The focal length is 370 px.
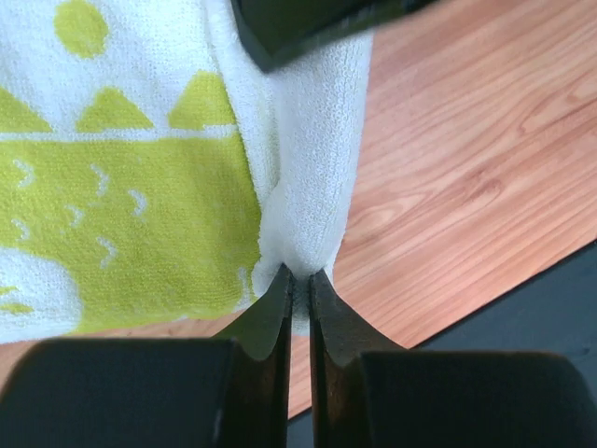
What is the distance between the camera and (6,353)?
157 mm

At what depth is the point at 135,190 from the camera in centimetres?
13.4

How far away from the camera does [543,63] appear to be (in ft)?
0.48

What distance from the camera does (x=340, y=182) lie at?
12.0 centimetres

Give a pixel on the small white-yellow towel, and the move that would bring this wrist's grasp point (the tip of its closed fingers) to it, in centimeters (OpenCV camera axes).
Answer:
[131,188], offset (-6.3, -3.5, -1.5)

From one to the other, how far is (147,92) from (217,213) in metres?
0.05

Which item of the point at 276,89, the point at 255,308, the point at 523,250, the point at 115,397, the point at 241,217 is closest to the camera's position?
the point at 115,397

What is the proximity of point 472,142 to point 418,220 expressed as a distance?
0.04 metres

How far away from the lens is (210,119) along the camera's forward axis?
131 mm

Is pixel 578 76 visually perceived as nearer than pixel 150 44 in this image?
No

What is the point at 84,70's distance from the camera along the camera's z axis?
0.12m

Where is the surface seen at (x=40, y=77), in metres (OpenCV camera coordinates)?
(-0.086, -0.048, 0.116)

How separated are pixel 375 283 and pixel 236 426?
0.473ft

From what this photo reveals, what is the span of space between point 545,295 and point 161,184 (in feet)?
0.63

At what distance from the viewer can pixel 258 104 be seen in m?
0.13

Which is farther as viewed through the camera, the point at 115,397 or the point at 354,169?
the point at 354,169

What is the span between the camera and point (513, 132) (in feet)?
0.51

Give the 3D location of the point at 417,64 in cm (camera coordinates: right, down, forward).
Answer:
(4.4, -6.3, 14.0)
